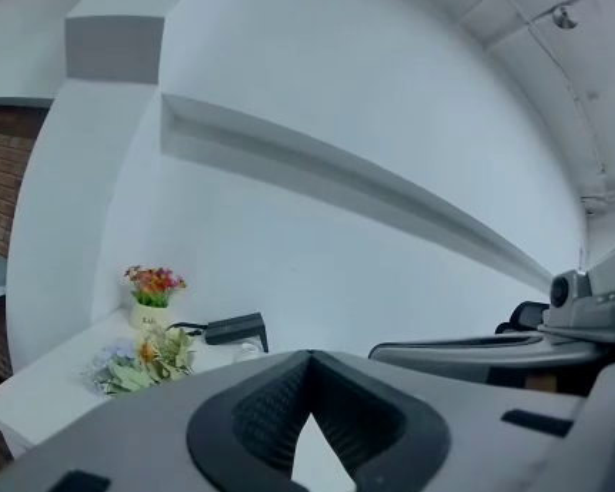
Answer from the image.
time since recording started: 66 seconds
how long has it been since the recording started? it's been 66 seconds since the recording started.
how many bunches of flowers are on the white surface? two bunches
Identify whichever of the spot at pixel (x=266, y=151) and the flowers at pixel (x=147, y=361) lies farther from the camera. The spot at pixel (x=266, y=151)
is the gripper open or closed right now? it looks closed
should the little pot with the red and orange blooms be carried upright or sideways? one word upright
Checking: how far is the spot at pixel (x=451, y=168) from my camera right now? 852 millimetres
